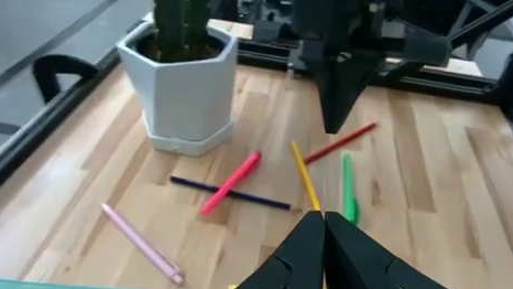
Query: Were this image turned on its side counterclockwise, would the dark blue pencil near (177, 180) be shown below or above the yellow-orange pencil near (295, 148)?
Result: Below
Query: Suppose this photo were printed on window glass so it reads correctly from indoors. Seen from outdoors, is the yellow-orange pencil near (295, 148) to the right or left of the dark blue pencil near (177, 180)?
Result: Left
